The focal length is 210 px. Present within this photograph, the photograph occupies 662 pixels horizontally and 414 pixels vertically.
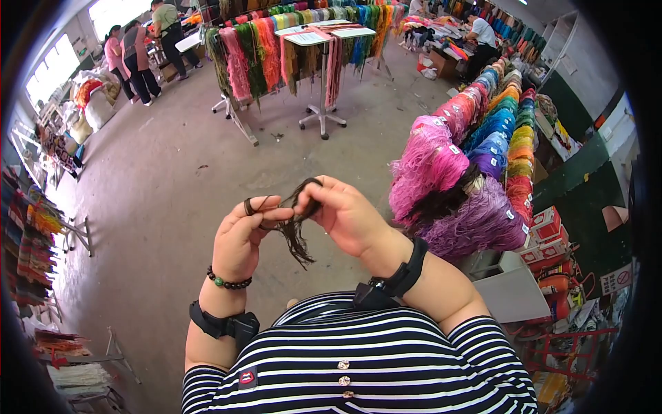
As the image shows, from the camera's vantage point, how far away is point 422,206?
73.3 centimetres

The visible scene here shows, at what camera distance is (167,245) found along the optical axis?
141.1 cm

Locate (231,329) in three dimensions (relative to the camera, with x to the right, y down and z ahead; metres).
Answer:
(-0.139, 0.182, 0.262)

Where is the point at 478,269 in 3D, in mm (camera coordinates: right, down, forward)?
(1306, 516, 1395)

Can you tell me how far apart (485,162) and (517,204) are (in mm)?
230

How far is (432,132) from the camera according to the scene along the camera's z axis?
472 mm

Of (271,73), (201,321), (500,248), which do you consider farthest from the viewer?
(271,73)

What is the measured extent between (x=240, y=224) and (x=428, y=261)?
0.259 m

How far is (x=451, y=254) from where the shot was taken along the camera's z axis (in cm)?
67.2

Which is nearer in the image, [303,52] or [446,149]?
[446,149]

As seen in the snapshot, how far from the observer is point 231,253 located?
0.247 meters

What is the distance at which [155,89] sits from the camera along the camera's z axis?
2.198 metres

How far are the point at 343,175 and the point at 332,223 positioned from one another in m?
1.402

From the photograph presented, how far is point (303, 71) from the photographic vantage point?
1.511 meters

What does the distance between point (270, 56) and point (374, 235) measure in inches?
58.08

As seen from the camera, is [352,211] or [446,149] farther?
[446,149]

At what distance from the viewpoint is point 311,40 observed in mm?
953

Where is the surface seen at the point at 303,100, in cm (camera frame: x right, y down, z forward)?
(-20.1, -107.1, 190.1)

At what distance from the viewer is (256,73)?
121.2 centimetres

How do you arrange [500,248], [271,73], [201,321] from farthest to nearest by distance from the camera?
[271,73] > [500,248] > [201,321]

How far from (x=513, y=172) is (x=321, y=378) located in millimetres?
1011

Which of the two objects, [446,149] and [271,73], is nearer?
[446,149]

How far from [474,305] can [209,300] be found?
1.321ft
